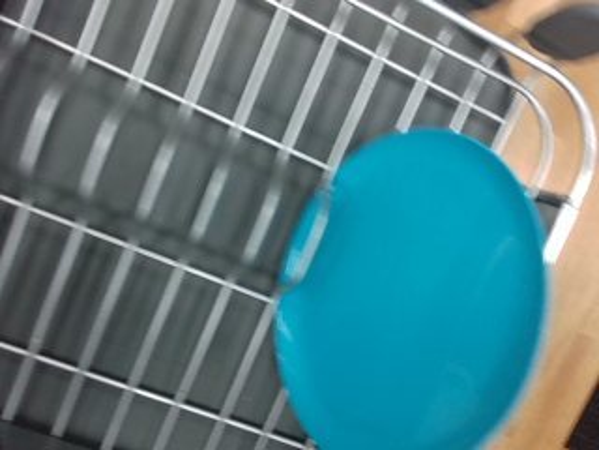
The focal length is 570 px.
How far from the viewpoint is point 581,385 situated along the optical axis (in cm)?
46.4

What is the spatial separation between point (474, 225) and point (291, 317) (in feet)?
0.434

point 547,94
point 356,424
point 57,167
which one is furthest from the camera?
point 547,94

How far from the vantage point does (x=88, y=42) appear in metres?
0.317

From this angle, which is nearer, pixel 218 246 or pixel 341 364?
pixel 341 364

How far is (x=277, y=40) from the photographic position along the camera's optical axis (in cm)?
35.3

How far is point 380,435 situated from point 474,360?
2.50 inches

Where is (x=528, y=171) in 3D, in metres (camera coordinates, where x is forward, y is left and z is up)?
(0.424, -0.162, 0.038)

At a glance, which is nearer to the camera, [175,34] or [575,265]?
[175,34]

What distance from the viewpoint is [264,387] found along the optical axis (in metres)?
0.386

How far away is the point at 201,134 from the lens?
35.5 cm

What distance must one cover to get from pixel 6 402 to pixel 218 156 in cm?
19.8

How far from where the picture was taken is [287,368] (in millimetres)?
341

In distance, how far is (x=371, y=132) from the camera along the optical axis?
1.219ft

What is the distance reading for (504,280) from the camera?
25.7 cm

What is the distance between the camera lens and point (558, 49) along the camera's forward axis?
315mm

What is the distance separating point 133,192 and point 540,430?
0.365m

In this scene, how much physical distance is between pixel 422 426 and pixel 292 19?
0.243m

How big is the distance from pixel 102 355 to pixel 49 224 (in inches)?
3.47

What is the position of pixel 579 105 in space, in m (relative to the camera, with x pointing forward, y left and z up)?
(0.293, -0.137, 0.060)

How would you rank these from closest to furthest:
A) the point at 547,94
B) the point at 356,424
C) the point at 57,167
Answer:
the point at 356,424 < the point at 57,167 < the point at 547,94

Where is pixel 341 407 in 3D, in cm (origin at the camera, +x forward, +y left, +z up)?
(30.9, -1.7, -9.9)

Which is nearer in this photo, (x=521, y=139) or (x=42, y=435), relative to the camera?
(x=42, y=435)
